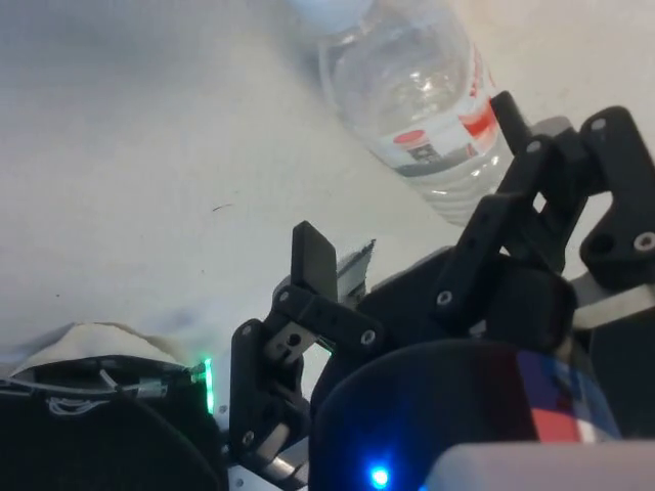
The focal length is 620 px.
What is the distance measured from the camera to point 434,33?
242 millimetres

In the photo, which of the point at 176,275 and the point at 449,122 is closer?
the point at 449,122

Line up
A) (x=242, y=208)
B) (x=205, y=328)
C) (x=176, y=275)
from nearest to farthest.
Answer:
(x=242, y=208)
(x=176, y=275)
(x=205, y=328)

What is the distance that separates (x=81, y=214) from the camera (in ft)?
1.40

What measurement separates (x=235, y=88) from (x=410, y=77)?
0.369ft

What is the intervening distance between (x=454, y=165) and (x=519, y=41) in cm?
7.8

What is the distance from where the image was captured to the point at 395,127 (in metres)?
0.27

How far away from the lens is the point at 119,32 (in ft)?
0.90

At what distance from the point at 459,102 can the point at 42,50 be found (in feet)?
0.60

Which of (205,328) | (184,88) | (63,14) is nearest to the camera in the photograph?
(63,14)

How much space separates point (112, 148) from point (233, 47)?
0.357 ft

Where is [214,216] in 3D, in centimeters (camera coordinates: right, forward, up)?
(-8.5, 45.7, 3.0)

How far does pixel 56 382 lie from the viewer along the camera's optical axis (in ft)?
2.52

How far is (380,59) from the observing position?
238 mm

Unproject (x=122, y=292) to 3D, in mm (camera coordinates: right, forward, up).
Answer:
(-191, 576, -32)

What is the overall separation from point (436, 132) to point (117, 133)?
17.9 centimetres

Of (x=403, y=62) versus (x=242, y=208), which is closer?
(x=403, y=62)

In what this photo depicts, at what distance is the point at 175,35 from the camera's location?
281 mm

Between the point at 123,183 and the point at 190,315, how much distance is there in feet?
0.86

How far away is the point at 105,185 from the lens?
0.40 m

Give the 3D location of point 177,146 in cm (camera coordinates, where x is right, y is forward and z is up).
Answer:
(-8.9, 36.5, 6.5)

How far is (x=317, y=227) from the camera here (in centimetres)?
50.4

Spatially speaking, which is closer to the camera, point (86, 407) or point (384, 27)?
point (384, 27)
